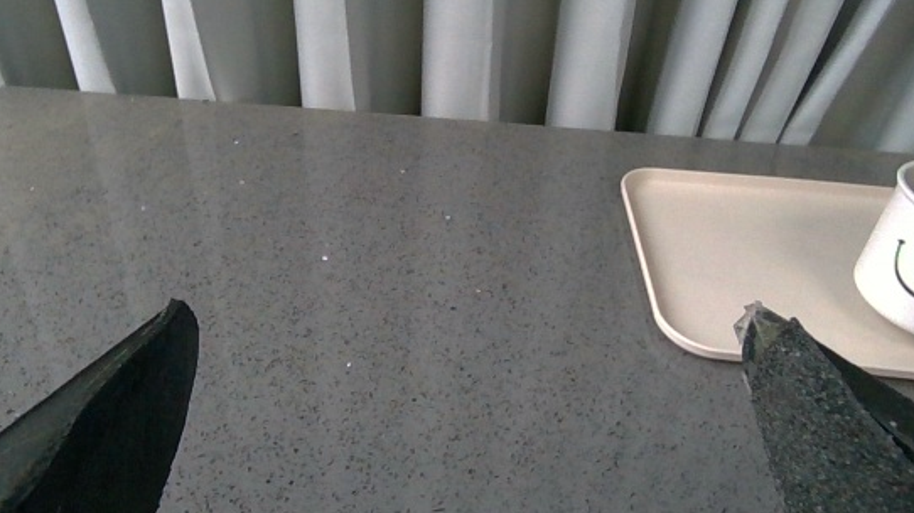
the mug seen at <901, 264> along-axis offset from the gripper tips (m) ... 0.26
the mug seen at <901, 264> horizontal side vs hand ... right
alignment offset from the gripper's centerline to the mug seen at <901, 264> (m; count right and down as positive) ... [0.30, 0.18]
